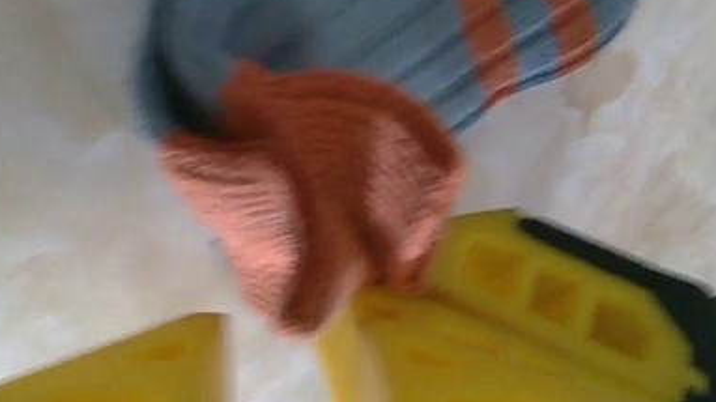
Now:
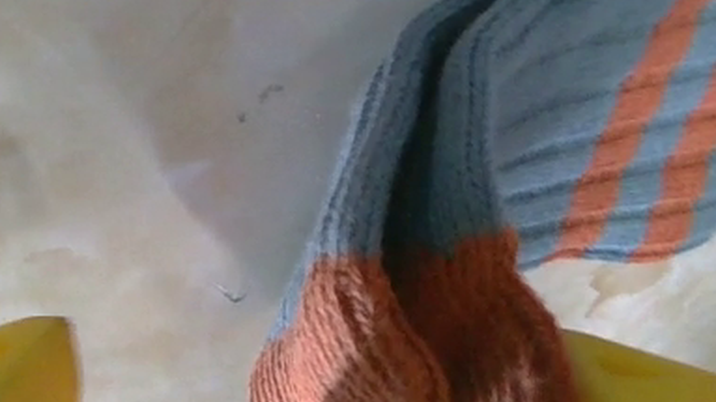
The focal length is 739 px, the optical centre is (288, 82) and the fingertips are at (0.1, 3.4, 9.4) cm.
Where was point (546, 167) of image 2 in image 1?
[419, 31]
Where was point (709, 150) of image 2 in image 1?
out of view
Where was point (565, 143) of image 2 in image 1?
[420, 5]
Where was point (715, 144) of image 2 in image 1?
out of view
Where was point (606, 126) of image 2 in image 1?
out of view
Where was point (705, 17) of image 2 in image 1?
out of view
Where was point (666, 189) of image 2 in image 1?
[552, 0]
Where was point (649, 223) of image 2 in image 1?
[556, 35]
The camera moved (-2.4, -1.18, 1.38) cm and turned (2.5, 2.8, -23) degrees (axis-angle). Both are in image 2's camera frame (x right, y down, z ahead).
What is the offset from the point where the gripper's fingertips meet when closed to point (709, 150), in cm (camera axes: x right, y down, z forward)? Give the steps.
In image 1: out of view, so can't triangulate
Depth ≈ 14.0 cm
Right of the camera = (x - centre x) · depth / focal length = (709 - 288) · 14.0 / 739 = 8.0 cm
Down from the camera = (y - centre y) · depth / focal length = (150 - 82) · 14.0 / 739 = 1.3 cm
Offset = (right, down, depth) - fingertips = (8.0, 1.3, 14.0) - (0.1, 3.4, 9.4) = (7.9, -2.1, 4.6) cm
If I closed now, would that point be between the fingertips? no
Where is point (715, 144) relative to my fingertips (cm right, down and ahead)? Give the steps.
In image 1: out of view, so can't triangulate
Depth ≈ 14.0 cm
Right of the camera = (x - centre x) · depth / focal length = (715 - 288) · 14.0 / 739 = 8.1 cm
Down from the camera = (y - centre y) · depth / focal length = (144 - 82) · 14.0 / 739 = 1.2 cm
Offset = (right, down, depth) - fingertips = (8.1, 1.2, 14.0) - (0.1, 3.4, 9.4) = (8.0, -2.2, 4.6) cm
If I closed now, would that point be between the fingertips? no
